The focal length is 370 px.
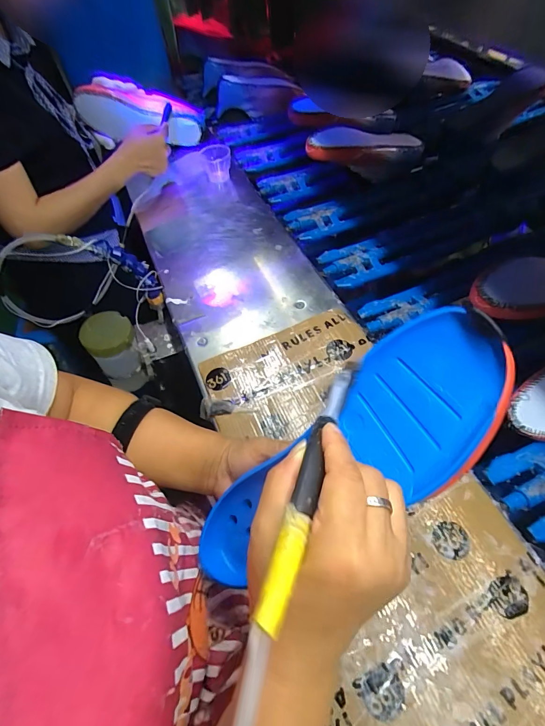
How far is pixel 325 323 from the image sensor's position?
20.48 inches

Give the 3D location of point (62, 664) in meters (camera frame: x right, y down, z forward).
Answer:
(-0.092, 0.132, 0.160)

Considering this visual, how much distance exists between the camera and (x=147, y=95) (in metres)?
0.793

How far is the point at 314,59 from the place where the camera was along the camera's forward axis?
114.8cm

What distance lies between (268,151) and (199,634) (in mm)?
931

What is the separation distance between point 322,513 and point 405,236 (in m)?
0.654

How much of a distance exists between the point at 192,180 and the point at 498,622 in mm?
884

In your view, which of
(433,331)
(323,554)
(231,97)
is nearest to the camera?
(323,554)

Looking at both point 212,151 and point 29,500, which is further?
point 212,151

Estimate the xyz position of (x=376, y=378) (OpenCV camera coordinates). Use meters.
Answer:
(0.077, 0.012, 0.273)

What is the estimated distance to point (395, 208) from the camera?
2.467 feet

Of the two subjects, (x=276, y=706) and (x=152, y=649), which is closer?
(x=276, y=706)

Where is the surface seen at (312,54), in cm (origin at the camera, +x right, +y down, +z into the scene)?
(12.2, -95.3, 113.1)

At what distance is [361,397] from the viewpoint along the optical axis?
0.916 ft

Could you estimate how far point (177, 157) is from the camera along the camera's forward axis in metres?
0.826

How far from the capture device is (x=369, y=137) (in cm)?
70.2

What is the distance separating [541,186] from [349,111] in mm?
450

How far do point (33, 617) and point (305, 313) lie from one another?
1.486 ft

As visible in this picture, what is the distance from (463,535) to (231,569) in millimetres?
231

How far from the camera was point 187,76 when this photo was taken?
1142mm

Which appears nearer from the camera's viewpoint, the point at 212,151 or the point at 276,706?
the point at 276,706

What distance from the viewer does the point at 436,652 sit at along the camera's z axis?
312mm

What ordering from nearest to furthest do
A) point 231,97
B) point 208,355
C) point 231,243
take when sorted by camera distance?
point 208,355, point 231,243, point 231,97
